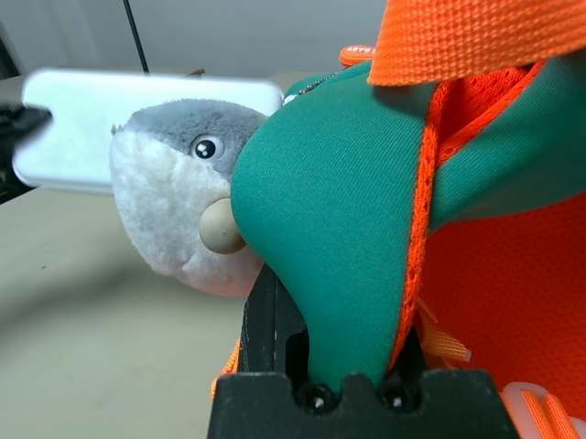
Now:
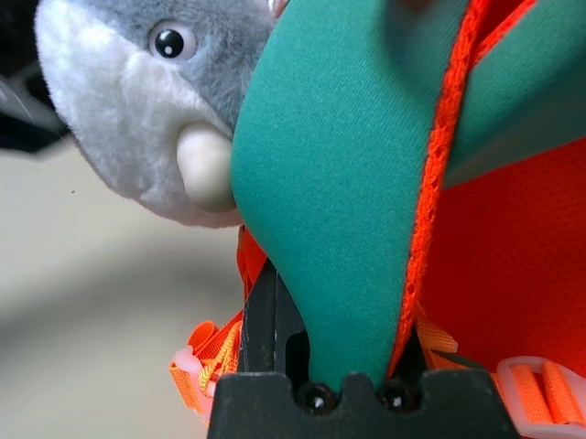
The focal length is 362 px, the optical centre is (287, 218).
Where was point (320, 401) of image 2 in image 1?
on the gripper
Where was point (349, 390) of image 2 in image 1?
on the gripper
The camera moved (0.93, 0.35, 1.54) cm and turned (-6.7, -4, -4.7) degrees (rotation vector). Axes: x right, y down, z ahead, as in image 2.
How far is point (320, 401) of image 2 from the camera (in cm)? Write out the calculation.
In image 1: it moves with the camera, so can't triangulate
Depth ≈ 6.5 cm
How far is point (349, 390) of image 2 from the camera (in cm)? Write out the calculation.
In image 1: it moves with the camera, so can't triangulate
Depth ≈ 6.1 cm
